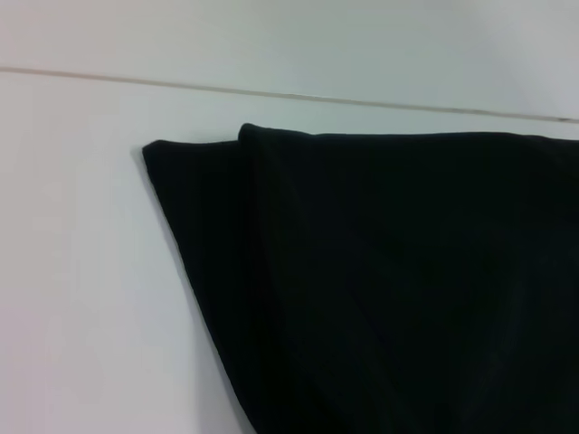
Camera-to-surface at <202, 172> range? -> 27.0 cm
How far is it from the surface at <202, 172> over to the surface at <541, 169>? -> 24.2 cm
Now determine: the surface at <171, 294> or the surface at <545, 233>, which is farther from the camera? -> the surface at <545, 233>
